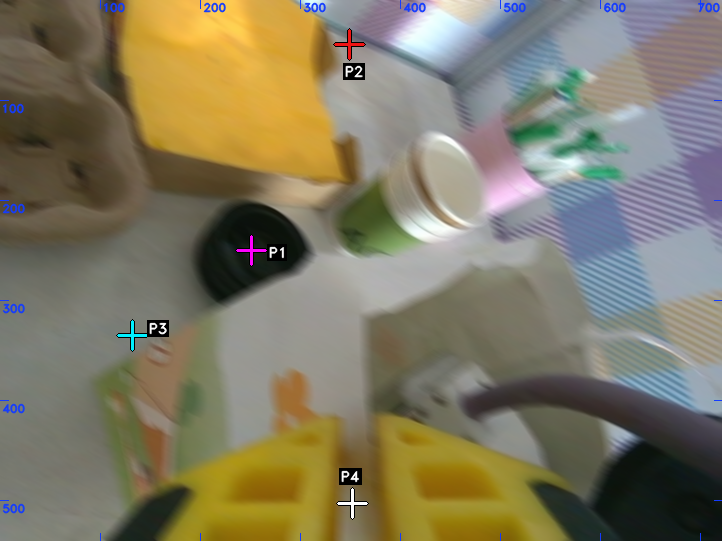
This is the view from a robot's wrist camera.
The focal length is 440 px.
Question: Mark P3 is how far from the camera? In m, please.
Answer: 0.313

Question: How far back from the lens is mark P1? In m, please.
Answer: 0.366

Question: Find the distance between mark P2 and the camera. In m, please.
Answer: 0.602

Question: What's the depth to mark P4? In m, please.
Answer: 0.099

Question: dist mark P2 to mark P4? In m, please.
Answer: 0.621

